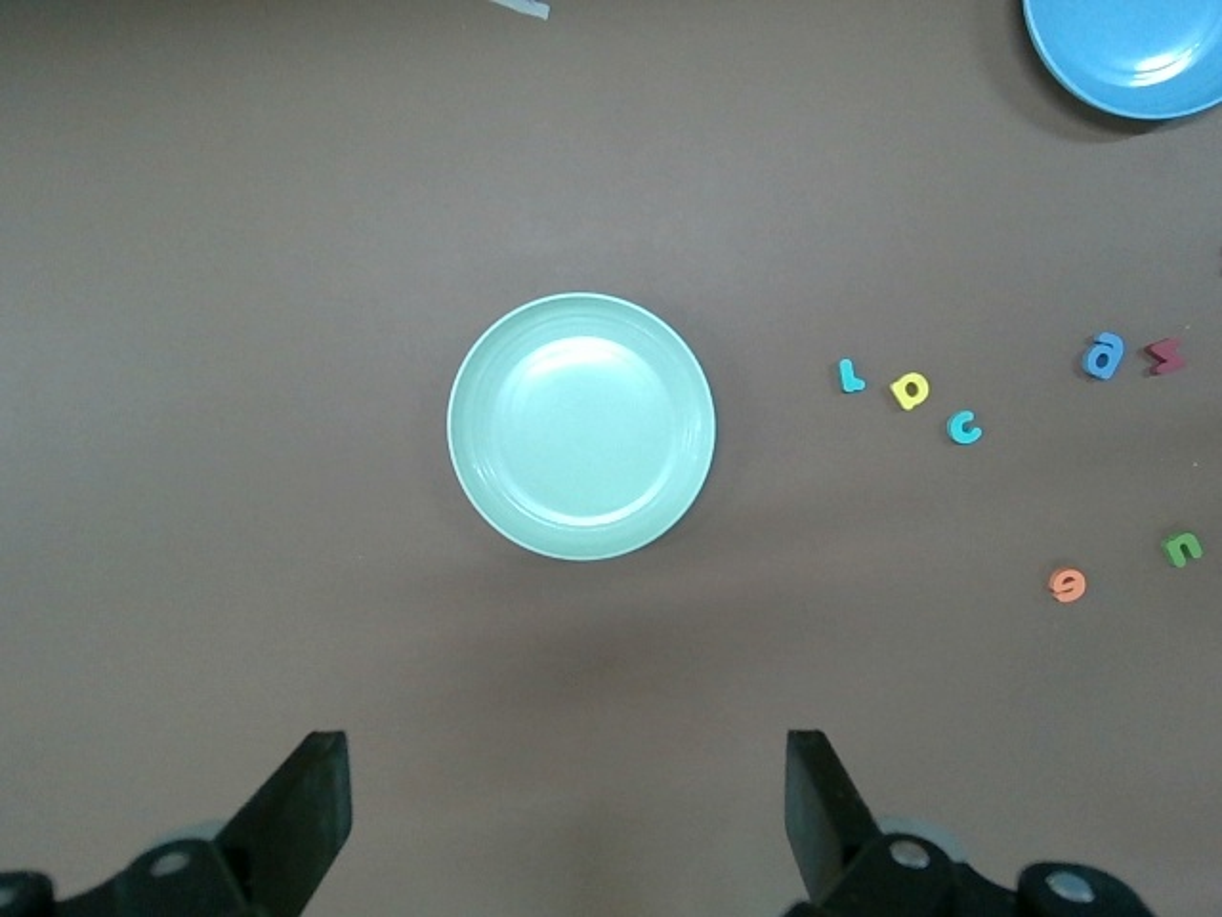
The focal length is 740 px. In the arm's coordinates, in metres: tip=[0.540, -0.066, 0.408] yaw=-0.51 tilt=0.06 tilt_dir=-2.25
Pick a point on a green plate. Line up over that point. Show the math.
Green plate: at (583, 425)
Where the gripper would land: (609, 467)
Gap right in the image ≈ -0.019 m
Gap up in the image ≈ 0.033 m
Image right, in the arm's axes = (cos(yaw), sin(yaw)) = (cos(-0.51), sin(-0.51)) = (0.873, -0.488)
Image up, in the arm's axes = (-sin(yaw), cos(yaw)) = (0.488, 0.873)
Move = gap right × image right + gap up × image up = -0.019 × (0.873, -0.488) + 0.033 × (0.488, 0.873) = (0.000, 0.038) m
New position = tip + move = (0.540, -0.066) + (0.000, 0.038) = (0.540, -0.028) m
Length of the move = √(0.000² + 0.038²) = 0.038 m
Lined up before moving (within 0.02 m)? 0.038 ≥ 0.02, so no
